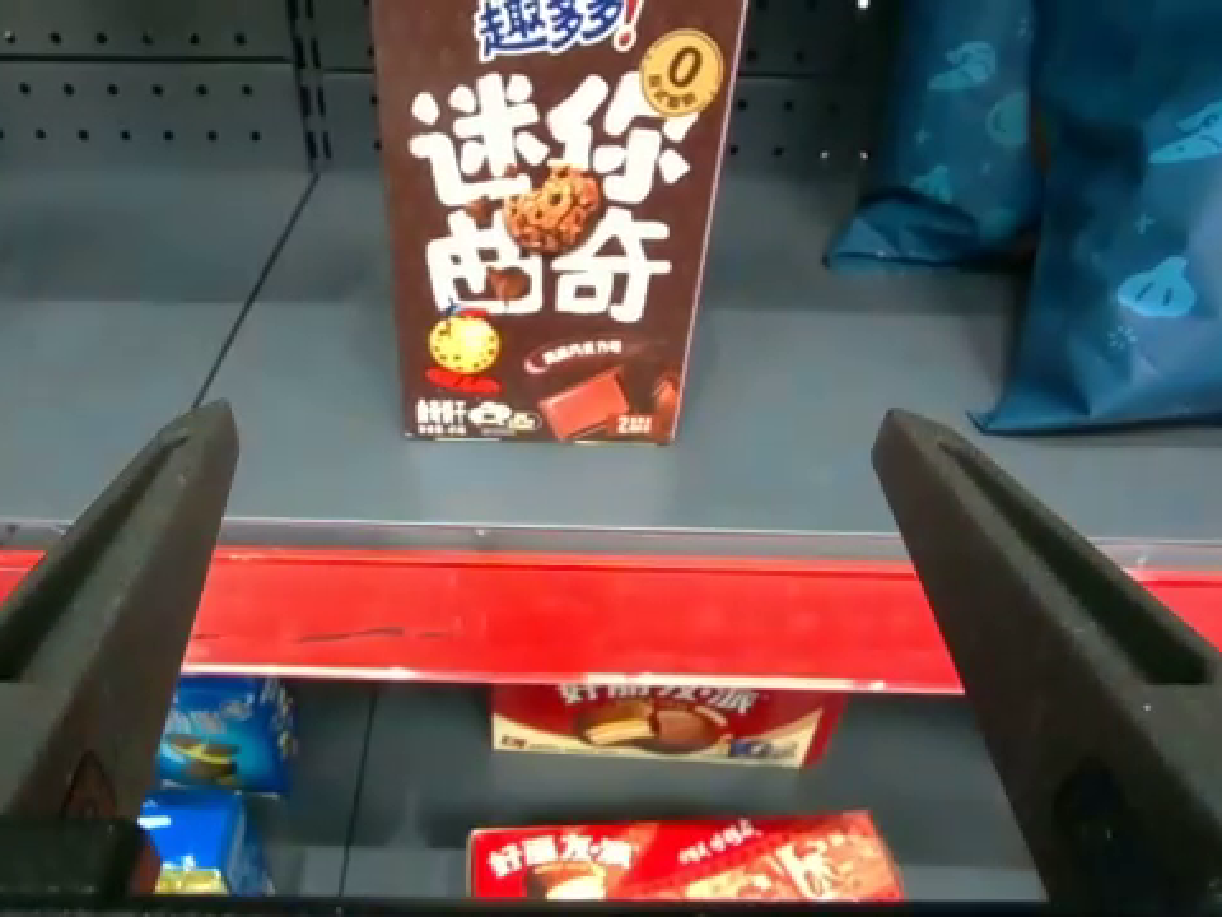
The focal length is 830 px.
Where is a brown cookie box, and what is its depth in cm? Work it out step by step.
Position in the image: (548, 207)
Endpoints: (390, 221), (709, 221)
Size in pixels = 709 - 390 = 319 px
Physical size ~ 9.6 cm
Distance from the camera = focal length * physical size / size in pixels = 830 * 9.6 / 319 = 25.0 cm
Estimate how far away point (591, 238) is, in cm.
25.2
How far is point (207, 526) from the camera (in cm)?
11.3
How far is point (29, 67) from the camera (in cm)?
44.8
